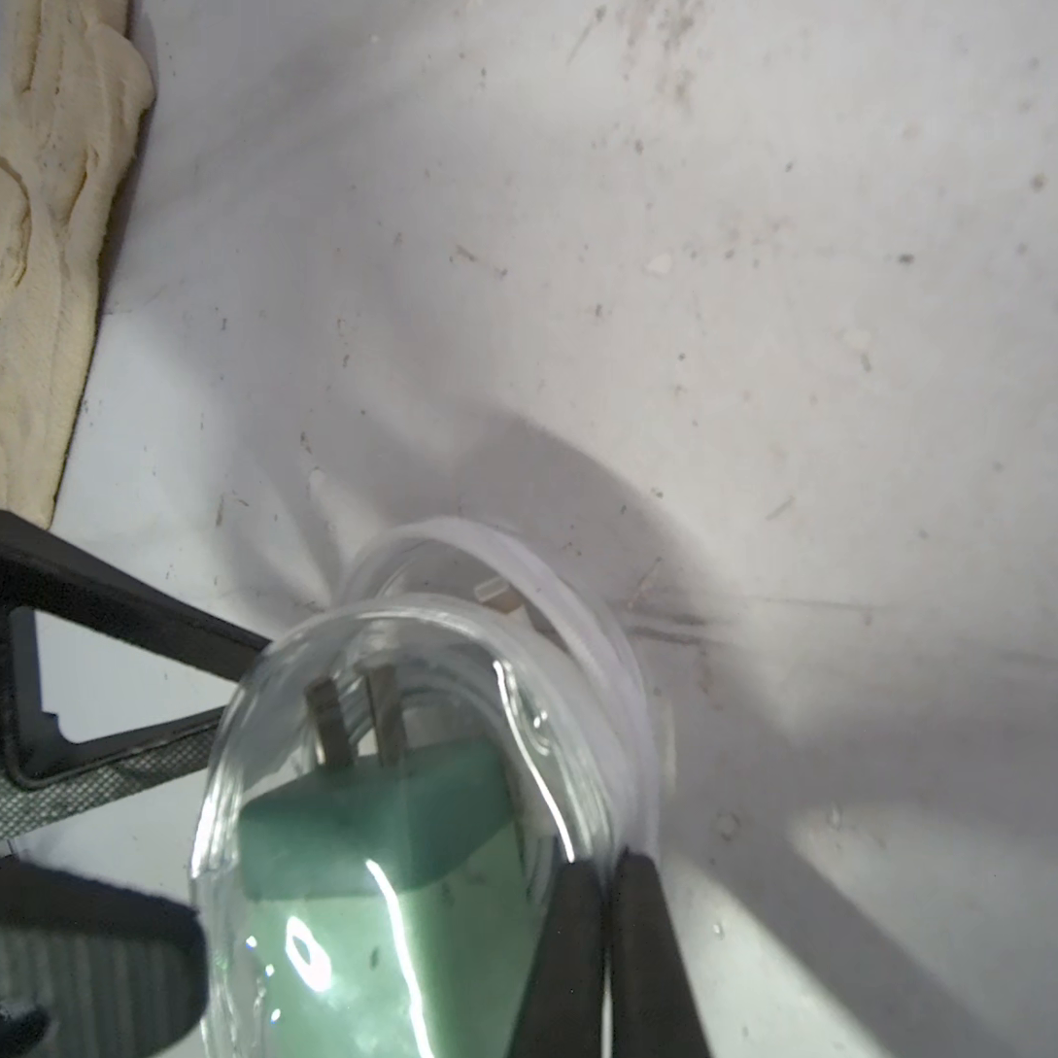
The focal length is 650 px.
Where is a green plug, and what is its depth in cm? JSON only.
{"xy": [393, 922], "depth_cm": 9.5}
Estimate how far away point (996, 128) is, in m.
0.078
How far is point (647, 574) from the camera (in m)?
0.108
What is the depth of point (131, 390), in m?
0.233
